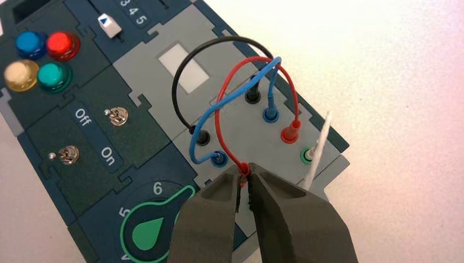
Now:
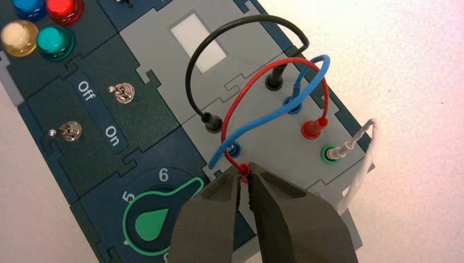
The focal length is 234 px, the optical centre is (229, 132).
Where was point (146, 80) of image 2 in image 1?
[138, 104]
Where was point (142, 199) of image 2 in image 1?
[138, 210]
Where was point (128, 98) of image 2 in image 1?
[122, 120]
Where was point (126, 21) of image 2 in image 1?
[118, 54]
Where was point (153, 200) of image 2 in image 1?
[148, 210]
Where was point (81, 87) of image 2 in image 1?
[78, 114]
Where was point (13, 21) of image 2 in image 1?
[16, 61]
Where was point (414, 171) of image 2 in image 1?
[393, 170]
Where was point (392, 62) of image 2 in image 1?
[359, 74]
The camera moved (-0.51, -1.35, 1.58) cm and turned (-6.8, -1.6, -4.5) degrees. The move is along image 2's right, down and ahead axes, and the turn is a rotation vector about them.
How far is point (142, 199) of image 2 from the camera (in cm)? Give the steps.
In image 1: (138, 210)
Lens distortion: small
Corrected for the turn = (138, 210) rotated by (6.8, 1.6, 4.5) degrees = (143, 173)
Disparity in y = 173 - 199 = -26 px
Pixels from centre = 173 - 132 = 41 px
Depth = (focal length * move down - pixels from centre * move ahead) / disparity = (234 * (-1.35) - 41 * 1.58) / (-26) = (-315.9 - 64.78) / (-26) = -380.68 / (-26) = 14.6 cm
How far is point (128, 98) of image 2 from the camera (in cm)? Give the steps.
In image 1: (122, 120)
Lens distortion: small
Corrected for the turn = (122, 120) rotated by (6.8, 1.6, 4.5) degrees = (131, 84)
Disparity in y = 84 - 98 = -14 px
Pixels from centre = 84 - 132 = -48 px
Depth = (focal length * move down - pixels from centre * move ahead) / disparity = (234 * (-1.35) - (-48) * 1.58) / (-14) = (-315.9 - (-75.84)) / (-14) = -240.06 / (-14) = 17.1 cm
